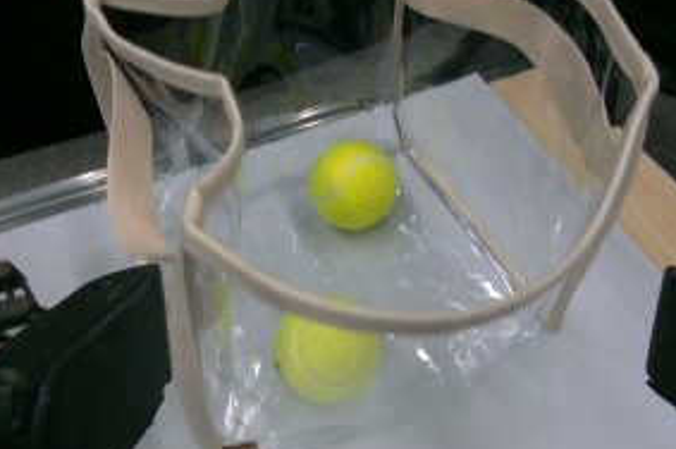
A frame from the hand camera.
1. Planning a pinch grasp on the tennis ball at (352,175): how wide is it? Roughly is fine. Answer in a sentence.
A grasp on the tennis ball at (352,175) requires a jaw opening of about 6 cm.
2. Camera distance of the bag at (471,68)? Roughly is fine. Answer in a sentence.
The bag at (471,68) sits 52 cm from the camera.
